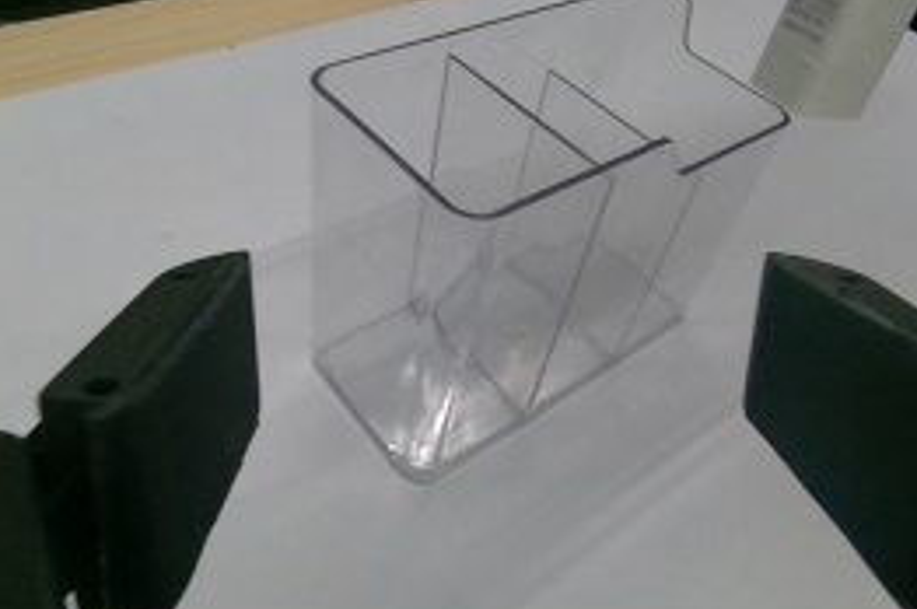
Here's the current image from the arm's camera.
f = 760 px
> Set the gripper width for the container at <540, 145>: how wide is it (cm)?
14.2
> how far away is the container at <540, 145> from the camera in this shot
Answer in cm.
19.7
